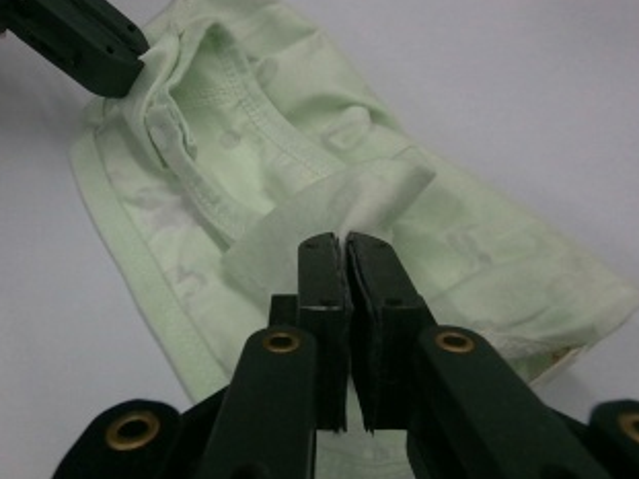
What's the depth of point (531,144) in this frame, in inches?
Maybe 7.3 inches.

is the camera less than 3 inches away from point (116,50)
no

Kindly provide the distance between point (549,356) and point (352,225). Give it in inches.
Just about 2.1 inches.

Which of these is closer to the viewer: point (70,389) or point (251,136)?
Point (70,389) sits closer.

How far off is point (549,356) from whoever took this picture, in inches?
Its depth is about 4.1 inches.

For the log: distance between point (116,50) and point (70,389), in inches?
The distance is about 4.4 inches.

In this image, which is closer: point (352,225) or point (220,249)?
Looks like point (352,225).

